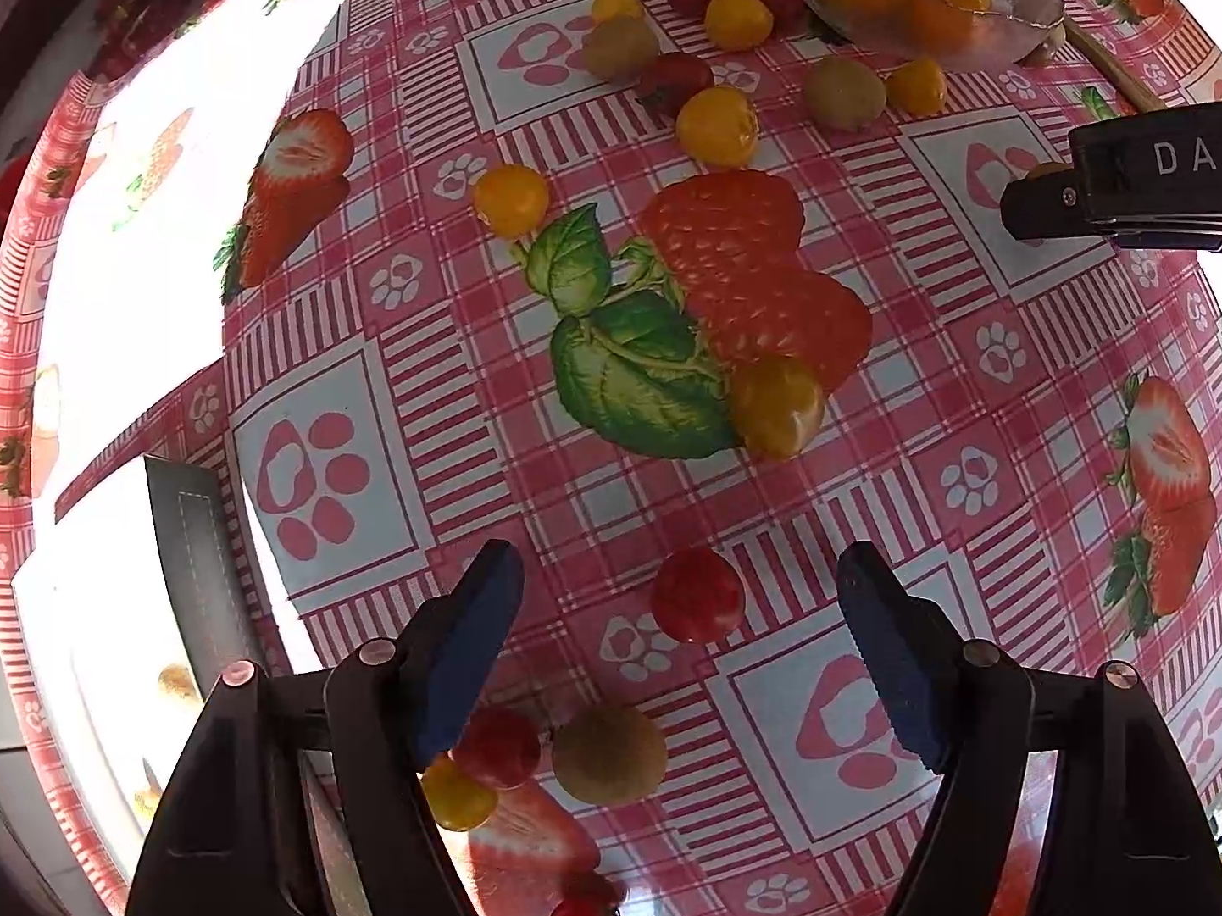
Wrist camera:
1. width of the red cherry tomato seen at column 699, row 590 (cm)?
2.0
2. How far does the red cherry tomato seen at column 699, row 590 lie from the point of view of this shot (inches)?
4.2
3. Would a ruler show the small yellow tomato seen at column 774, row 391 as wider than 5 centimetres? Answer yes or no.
No
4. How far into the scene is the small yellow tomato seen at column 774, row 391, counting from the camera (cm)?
11.4
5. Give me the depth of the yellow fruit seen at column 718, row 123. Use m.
0.128
